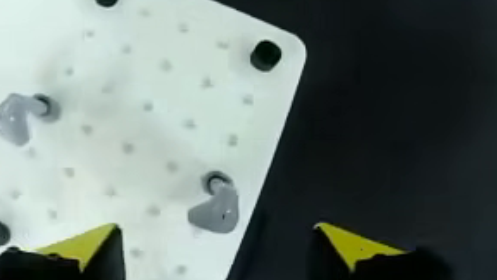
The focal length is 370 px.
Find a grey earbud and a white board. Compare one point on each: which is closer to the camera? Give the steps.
Grey earbud: at (213, 204), depth ≈ 12.1 cm
White board: at (138, 95), depth ≈ 15.7 cm
Depths: 12.1 < 15.7
Closer: grey earbud
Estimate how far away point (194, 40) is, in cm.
16.8
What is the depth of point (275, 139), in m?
0.16
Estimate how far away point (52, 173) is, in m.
0.14
